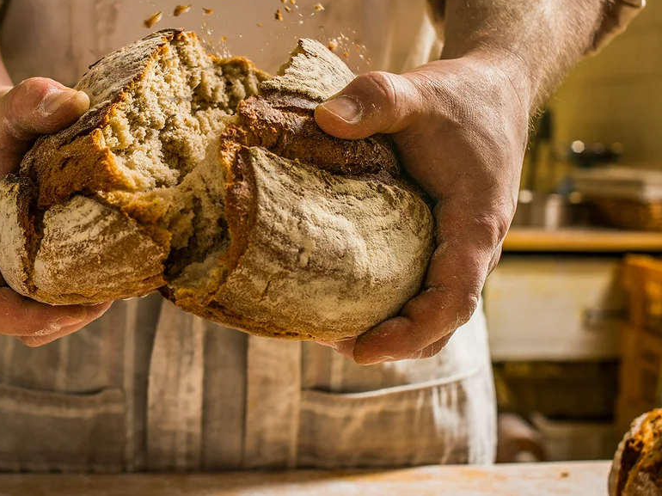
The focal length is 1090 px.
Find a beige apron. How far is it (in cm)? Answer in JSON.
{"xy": [179, 398], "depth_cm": 79.9}
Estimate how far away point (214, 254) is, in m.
0.567
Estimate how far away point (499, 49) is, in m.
0.615
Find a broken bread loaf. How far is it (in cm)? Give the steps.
Position in the image: (216, 198)
Opposite edges: (2, 181), (431, 228)
Size in pixels = sqrt((431 - 2)^2 + (228 - 181)^2) = 432 px
Actual size: about 22.4 cm
Distance = focal length * actual size / size in pixels = 1090 * 22.4 / 432 = 56.5 cm
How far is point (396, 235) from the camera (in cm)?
57.0
